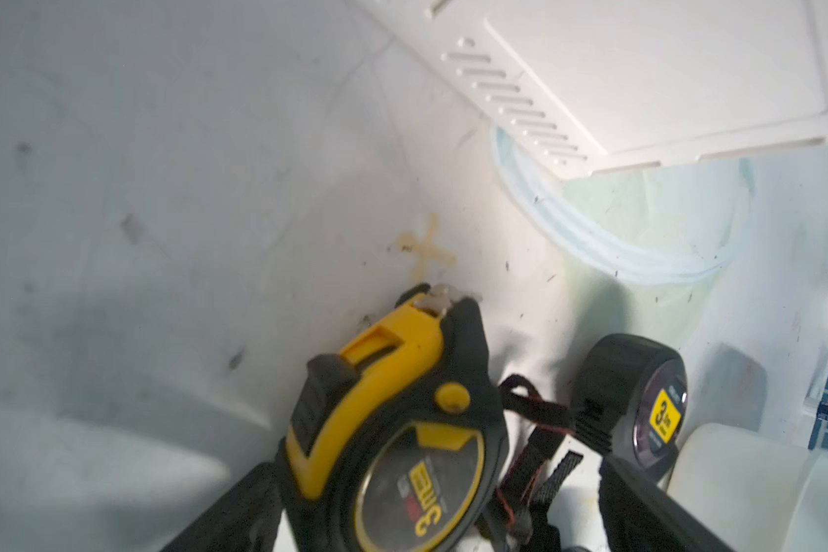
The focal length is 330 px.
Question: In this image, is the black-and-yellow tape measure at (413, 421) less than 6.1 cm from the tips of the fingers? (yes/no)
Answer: Yes

